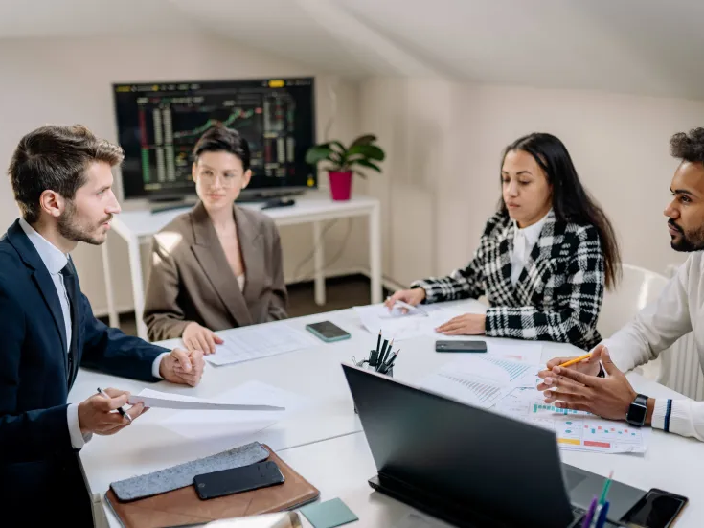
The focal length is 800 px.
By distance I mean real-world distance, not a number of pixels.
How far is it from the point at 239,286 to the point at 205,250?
0.17 metres

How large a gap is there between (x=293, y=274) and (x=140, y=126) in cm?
140

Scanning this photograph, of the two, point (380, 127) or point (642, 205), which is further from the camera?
point (380, 127)

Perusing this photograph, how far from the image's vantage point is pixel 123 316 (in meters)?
4.52

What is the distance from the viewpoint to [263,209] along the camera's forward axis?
13.1ft

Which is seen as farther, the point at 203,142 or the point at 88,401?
the point at 203,142

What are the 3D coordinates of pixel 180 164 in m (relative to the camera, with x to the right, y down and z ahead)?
(-0.88, -0.51, 4.11)

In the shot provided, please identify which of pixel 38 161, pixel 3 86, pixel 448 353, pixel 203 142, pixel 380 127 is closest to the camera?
pixel 38 161

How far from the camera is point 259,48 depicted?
4473 mm

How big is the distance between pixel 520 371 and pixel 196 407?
0.77 metres

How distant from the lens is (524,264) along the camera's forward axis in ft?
7.71

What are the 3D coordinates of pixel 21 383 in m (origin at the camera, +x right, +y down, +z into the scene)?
(-0.66, 0.24, 1.59)

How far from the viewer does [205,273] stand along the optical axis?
8.19ft

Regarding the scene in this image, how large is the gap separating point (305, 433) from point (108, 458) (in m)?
0.38

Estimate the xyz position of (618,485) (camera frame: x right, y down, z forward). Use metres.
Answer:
(0.46, 0.38, 1.38)

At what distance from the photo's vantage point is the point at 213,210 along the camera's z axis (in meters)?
2.58

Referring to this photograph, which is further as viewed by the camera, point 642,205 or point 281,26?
point 281,26

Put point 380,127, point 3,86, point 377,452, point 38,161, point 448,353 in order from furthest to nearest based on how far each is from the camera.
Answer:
point 380,127
point 3,86
point 448,353
point 38,161
point 377,452

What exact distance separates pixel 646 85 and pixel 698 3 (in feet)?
2.35

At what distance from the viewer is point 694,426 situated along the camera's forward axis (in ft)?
5.06

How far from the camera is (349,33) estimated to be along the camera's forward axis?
12.6 feet

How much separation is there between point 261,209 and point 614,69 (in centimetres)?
187

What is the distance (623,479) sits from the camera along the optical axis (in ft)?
4.63
